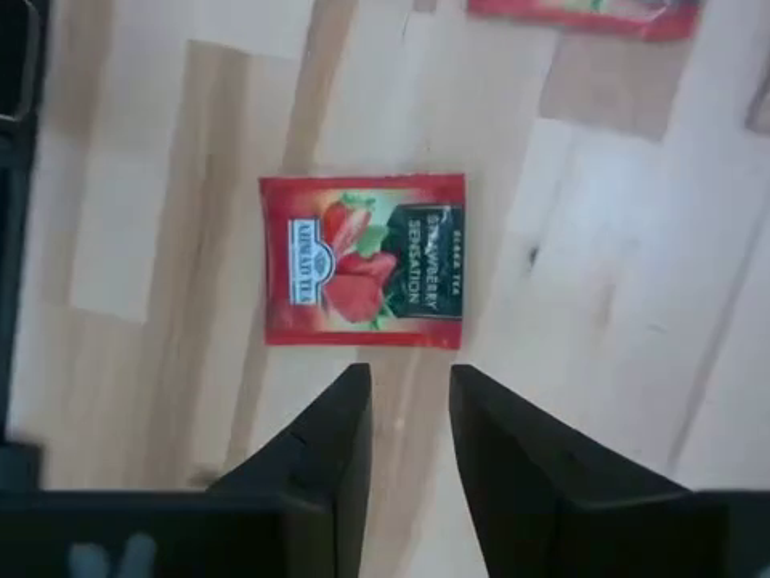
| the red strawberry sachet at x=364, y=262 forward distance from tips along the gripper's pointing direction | 9.0 centimeters |
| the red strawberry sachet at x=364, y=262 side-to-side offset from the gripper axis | left: 0.9 centimeters |
